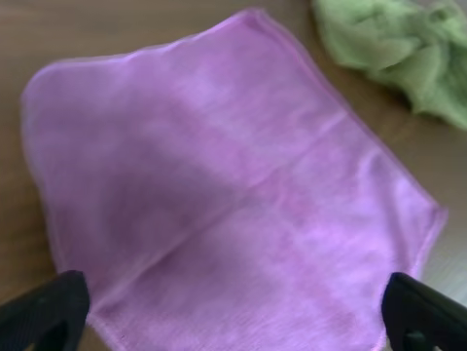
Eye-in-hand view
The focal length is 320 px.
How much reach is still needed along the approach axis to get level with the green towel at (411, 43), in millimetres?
329 mm from the fingertips.
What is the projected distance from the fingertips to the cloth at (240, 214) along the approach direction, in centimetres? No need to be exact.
13 cm in the pointing direction.
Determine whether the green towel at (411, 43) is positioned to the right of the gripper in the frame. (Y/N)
Y
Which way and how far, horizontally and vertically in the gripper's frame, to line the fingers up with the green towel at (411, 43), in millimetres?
It's 209 mm right and 50 mm up.
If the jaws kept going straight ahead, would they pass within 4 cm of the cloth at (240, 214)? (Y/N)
N
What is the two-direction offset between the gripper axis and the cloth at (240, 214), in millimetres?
Go 6 mm right and 57 mm down.
